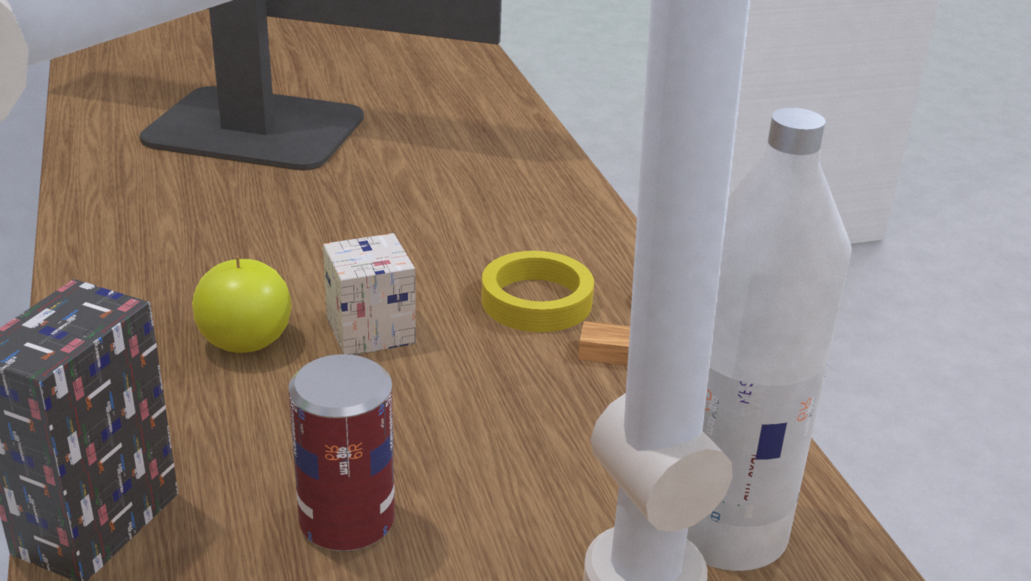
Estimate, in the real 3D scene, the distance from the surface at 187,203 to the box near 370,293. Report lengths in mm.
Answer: 337 millimetres
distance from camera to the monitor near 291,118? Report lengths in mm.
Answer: 1377 millimetres
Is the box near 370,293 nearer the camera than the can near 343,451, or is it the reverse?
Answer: the can
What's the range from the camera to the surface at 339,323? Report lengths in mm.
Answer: 989 millimetres
